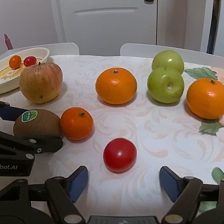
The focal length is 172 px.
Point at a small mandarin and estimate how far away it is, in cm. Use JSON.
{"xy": [77, 123], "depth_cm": 18.2}
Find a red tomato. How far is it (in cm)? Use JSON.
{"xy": [120, 154], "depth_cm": 15.6}
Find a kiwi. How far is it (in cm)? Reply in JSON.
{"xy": [37, 125], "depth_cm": 17.5}
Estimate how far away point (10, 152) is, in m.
0.113
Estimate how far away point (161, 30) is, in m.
1.023
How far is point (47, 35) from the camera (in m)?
1.129
